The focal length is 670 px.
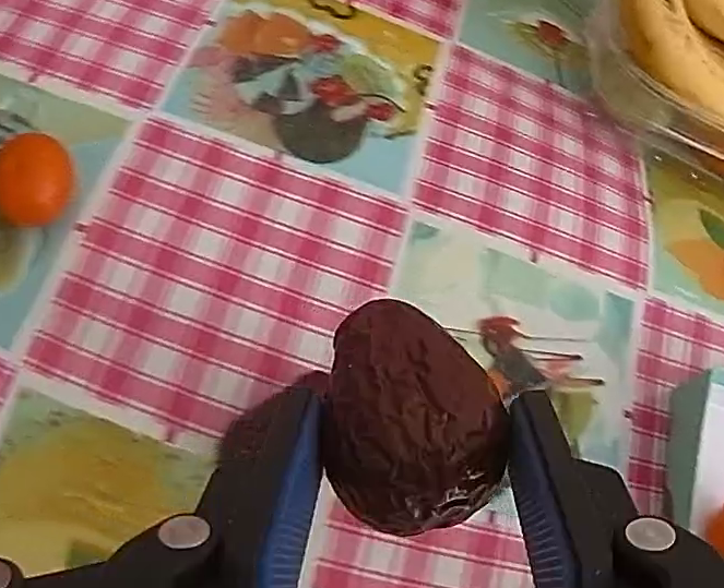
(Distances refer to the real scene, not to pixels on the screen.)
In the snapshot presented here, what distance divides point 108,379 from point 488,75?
0.248 m

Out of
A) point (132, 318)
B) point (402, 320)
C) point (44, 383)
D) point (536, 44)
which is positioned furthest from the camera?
point (536, 44)

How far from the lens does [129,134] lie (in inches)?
10.64

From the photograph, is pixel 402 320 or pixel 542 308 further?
pixel 542 308

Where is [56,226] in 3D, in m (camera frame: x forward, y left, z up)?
(0.247, 0.122, 0.025)

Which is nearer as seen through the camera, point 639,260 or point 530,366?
point 530,366

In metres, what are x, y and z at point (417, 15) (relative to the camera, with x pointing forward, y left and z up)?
(0.356, -0.030, 0.157)

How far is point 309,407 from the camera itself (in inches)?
4.23

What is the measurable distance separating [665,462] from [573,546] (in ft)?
0.764

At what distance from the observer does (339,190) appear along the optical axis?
11.22 inches

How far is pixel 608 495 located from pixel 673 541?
0.047ft

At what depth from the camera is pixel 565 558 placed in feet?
0.239

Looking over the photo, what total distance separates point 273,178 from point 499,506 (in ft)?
0.534

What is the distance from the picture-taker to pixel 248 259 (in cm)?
26.4

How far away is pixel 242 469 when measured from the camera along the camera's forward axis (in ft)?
0.296

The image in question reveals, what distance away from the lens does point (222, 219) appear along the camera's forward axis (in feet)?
0.876

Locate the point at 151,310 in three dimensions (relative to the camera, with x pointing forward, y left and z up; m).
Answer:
(0.244, 0.079, -0.007)

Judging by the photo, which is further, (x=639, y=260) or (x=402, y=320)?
(x=639, y=260)

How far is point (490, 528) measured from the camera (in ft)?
0.793

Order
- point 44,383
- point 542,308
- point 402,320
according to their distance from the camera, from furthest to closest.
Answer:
point 542,308 > point 44,383 > point 402,320

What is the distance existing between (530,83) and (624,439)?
202 millimetres

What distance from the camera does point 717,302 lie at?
12.29 inches

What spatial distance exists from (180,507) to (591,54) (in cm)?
30.0
